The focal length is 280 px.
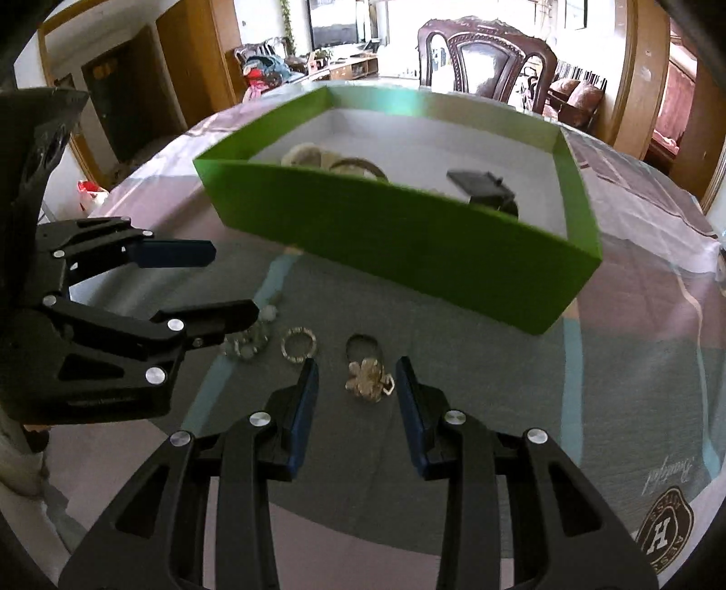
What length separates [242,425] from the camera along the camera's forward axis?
7.0 centimetres

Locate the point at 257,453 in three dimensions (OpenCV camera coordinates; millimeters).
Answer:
(-27, 42, 63)

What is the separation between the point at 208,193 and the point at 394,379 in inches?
7.97

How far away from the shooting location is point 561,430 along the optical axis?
0.11 meters

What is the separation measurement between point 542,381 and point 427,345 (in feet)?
0.25

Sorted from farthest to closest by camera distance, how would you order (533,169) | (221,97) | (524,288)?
(221,97) → (533,169) → (524,288)

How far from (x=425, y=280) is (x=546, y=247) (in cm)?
7.6

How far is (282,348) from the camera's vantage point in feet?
0.51

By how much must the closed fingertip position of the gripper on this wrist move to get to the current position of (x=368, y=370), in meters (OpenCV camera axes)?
(0.003, 0.000, 0.006)

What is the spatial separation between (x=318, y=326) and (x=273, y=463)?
109 millimetres

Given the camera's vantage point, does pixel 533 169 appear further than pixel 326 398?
Yes

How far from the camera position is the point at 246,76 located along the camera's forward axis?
2059 mm

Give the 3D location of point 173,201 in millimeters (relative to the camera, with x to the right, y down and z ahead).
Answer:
(-233, -119, 281)

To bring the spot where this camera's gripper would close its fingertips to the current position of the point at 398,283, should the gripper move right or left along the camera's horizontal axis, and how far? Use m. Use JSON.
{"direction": "right", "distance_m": 0.024}

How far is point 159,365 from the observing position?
0.255ft

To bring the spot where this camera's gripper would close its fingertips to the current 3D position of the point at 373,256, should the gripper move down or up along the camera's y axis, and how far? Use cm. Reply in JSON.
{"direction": "up", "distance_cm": 6.1}

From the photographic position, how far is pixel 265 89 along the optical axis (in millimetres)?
2204

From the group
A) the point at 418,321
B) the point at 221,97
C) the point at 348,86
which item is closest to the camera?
the point at 418,321

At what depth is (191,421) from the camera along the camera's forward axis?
5.23 inches

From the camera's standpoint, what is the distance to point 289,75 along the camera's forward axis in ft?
7.23

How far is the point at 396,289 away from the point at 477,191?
3.35 inches

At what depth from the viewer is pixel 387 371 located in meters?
0.15

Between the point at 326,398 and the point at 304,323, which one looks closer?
the point at 326,398

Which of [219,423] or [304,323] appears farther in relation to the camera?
[304,323]

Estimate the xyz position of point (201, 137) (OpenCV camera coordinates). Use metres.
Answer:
(-0.307, -0.310, 0.417)

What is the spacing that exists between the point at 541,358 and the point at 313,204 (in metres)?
0.17

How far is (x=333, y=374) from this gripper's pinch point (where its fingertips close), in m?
0.03
